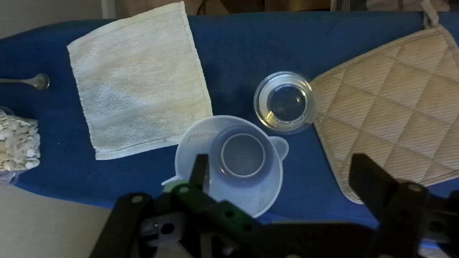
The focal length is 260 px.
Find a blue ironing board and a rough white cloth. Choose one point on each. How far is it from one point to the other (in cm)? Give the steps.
Blue ironing board: at (252, 45), depth: about 41.6 cm
Rough white cloth: at (144, 93), depth: about 45.8 cm
Difference in the image plane: about 19.8 cm
Depth difference = 45.8 - 41.6 = 4.2 cm
Straight-line distance = sqrt(difference in the image plane^2 + depth difference^2) = sqrt(19.8^2 + 4.2^2) = 20.2 cm
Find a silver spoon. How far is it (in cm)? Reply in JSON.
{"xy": [38, 81], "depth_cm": 48.9}
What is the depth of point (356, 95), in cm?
39.0
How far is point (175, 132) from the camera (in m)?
0.454
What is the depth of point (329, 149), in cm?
40.8
